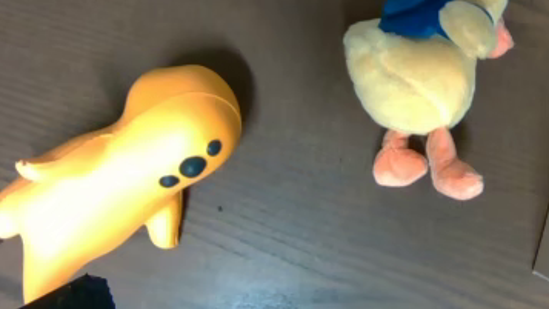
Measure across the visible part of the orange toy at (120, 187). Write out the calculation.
Real span ≈ 13.0 cm
Edges: (23, 256), (237, 106)
Span in pixels = sqrt((237 - 23)^2 + (256 - 106)^2) = 261 px
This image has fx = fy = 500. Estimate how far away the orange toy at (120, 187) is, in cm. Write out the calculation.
Distance from the camera = focal length * real span / span in pixels = 500 * 13.0 / 261 = 24.9 cm
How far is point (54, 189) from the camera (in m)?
0.242
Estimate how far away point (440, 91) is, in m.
0.256
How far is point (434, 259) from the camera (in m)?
0.311
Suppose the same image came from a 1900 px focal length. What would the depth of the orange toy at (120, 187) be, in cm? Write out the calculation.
Distance from the camera = focal length * real span / span in pixels = 1900 * 13.0 / 261 = 94.6 cm
